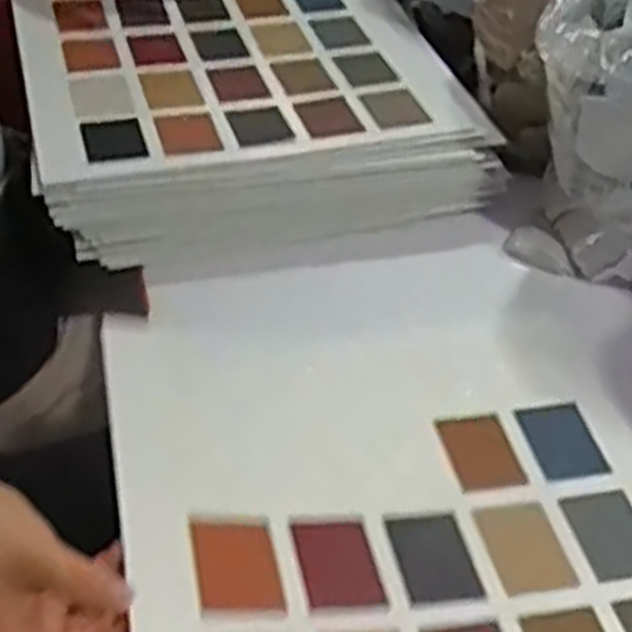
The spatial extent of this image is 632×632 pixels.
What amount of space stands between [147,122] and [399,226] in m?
0.230

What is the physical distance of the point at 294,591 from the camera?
0.534 meters

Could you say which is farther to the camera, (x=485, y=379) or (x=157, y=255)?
(x=157, y=255)

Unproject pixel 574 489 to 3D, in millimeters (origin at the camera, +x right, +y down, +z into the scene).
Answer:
(170, 114, 627)

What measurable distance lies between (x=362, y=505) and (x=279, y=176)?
329mm

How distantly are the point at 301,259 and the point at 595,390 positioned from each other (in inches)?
10.73

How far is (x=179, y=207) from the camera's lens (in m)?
0.800

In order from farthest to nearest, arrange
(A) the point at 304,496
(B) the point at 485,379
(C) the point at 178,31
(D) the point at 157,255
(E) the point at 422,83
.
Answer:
(C) the point at 178,31 > (E) the point at 422,83 > (D) the point at 157,255 > (B) the point at 485,379 > (A) the point at 304,496

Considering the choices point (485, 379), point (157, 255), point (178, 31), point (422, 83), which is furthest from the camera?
point (178, 31)

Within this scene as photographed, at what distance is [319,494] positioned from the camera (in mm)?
593

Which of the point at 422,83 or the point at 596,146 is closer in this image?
the point at 596,146

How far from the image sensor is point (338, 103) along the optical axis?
2.881 feet

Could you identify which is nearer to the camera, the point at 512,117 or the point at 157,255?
the point at 157,255

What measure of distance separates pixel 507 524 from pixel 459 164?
358 millimetres

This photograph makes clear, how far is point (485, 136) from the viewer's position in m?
0.853

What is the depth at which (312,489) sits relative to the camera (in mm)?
593

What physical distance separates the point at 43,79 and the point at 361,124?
29.1cm

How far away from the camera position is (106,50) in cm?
96.8

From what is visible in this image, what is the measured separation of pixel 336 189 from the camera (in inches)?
32.78

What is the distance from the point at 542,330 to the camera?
30.13 inches

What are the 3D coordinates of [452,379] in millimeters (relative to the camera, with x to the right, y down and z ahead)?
(102, 47, 723)

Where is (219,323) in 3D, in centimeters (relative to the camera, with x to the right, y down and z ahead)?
(-7.8, 0.7, 79.9)

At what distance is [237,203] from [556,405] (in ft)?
1.015
